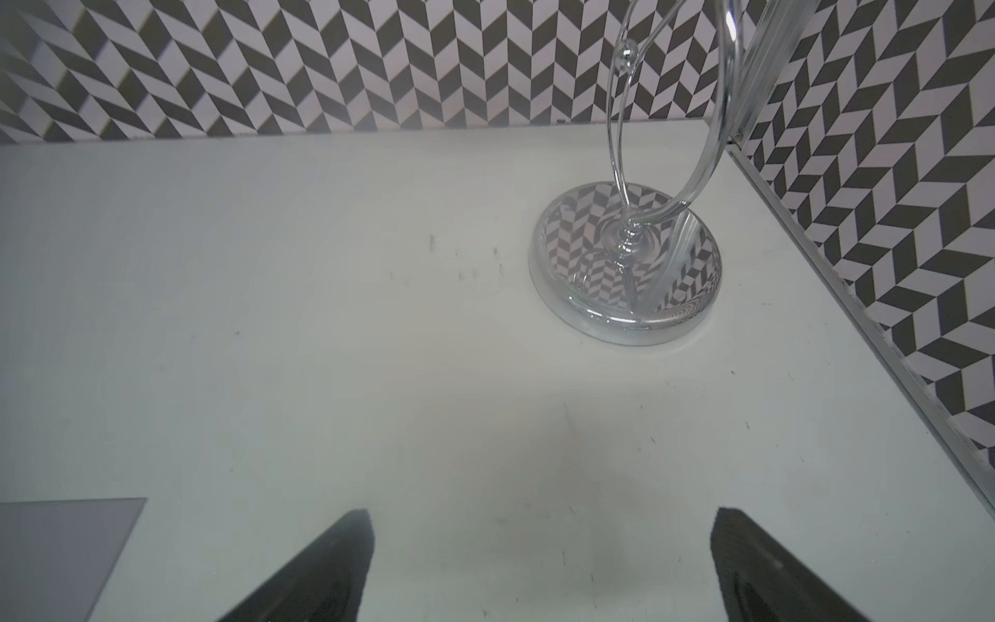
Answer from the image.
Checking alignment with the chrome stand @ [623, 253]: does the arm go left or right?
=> right
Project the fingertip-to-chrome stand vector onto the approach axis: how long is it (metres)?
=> 0.210
